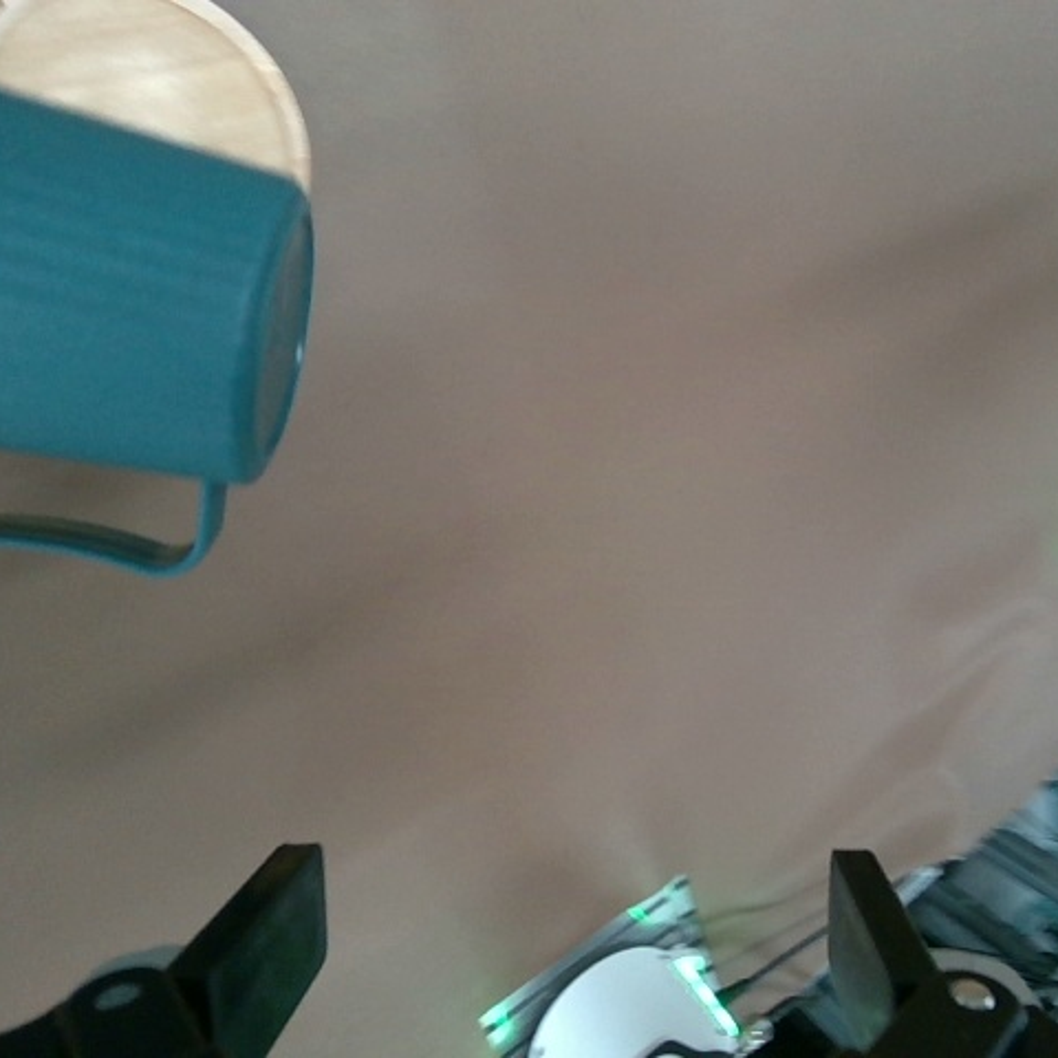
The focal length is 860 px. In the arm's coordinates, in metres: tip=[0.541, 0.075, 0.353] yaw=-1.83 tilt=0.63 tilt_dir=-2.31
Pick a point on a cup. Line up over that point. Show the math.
Cup: at (102, 331)
Spot straight below the gripper: (246, 462)
Error right in the image ≈ -0.056 m
Error up in the image ≈ 0.094 m
Image right, in the arm's axes = (cos(yaw), sin(yaw)) = (cos(-1.83), sin(-1.83)) = (-0.256, -0.967)
Image up, in the arm's axes = (-sin(yaw), cos(yaw)) = (0.967, -0.256)
Move = error right * image right + error up * image up = -0.056 * (-0.256, -0.967) + 0.094 * (0.967, -0.256) = (0.105, 0.030) m
Goal = tip + move = (0.541, 0.075) + (0.105, 0.030) = (0.646, 0.105) m
Length of the move = sqrt(0.105^2 + 0.030^2) = 0.109 m
Lined up already (within 0.02 m)? 0.109 >= 0.02, so no
